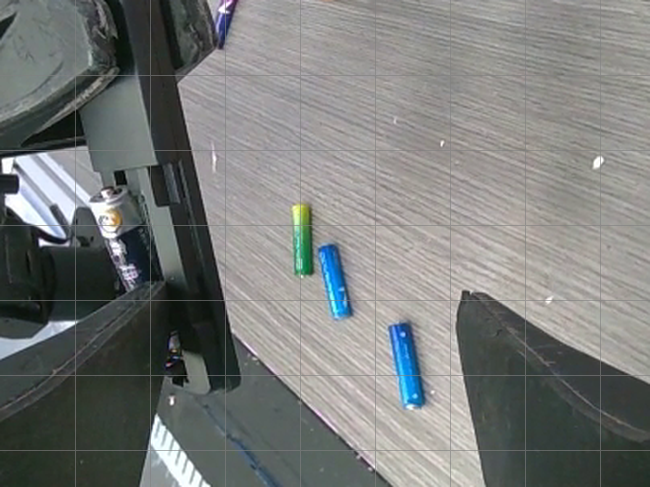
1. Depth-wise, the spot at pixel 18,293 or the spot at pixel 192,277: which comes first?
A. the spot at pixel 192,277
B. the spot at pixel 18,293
A. the spot at pixel 192,277
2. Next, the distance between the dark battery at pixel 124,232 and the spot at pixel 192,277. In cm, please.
2.2 centimeters
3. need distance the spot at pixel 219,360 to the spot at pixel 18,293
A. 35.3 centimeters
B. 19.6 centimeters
A. 35.3 centimeters
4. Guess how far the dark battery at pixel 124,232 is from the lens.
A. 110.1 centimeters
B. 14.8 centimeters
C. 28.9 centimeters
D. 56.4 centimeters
B. 14.8 centimeters
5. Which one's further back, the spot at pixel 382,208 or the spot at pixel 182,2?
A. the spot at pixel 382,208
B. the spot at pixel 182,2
A. the spot at pixel 382,208
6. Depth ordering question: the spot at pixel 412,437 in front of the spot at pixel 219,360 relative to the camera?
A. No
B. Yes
A. No
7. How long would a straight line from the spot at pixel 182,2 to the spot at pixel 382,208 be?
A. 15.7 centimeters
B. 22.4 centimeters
B. 22.4 centimeters
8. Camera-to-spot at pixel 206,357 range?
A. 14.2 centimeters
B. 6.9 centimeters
A. 14.2 centimeters
